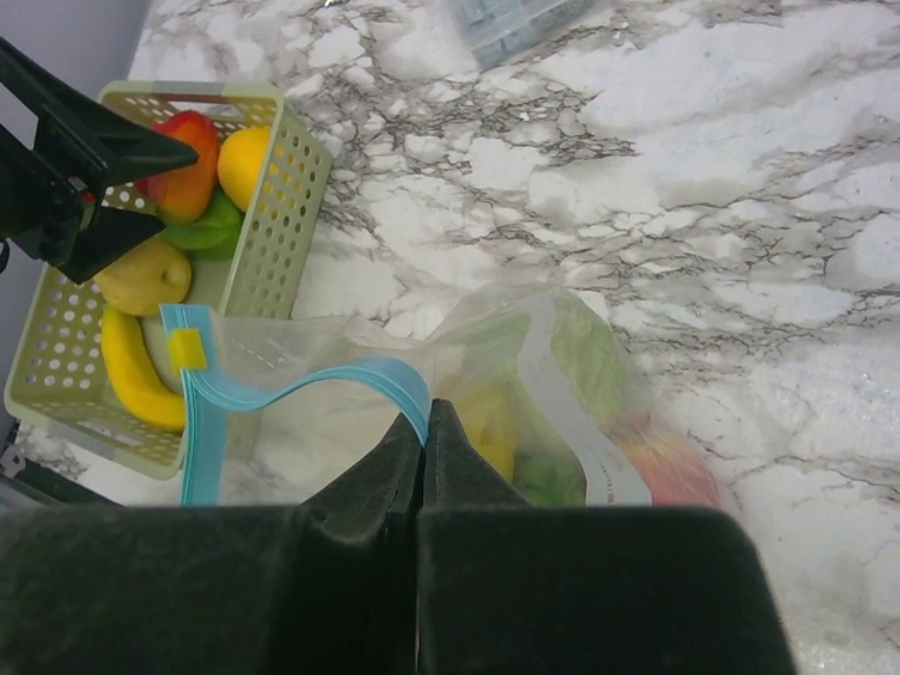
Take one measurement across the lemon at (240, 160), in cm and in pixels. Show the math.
True span ≈ 5.7 cm
Opposite edges: (230, 197), (250, 128)
Span in pixels = √((250 − 230)² + (197 − 128)²) = 72 px
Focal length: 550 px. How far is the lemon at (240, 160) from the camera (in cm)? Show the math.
Depth = focal length × true span / span in pixels = 550 × 5.7 / 72 = 43.5 cm
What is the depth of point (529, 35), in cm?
41.4
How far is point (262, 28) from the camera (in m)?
0.534
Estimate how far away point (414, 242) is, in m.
0.435
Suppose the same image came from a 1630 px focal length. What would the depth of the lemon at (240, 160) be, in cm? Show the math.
Depth = focal length × true span / span in pixels = 1630 × 5.7 / 72 = 129.0 cm
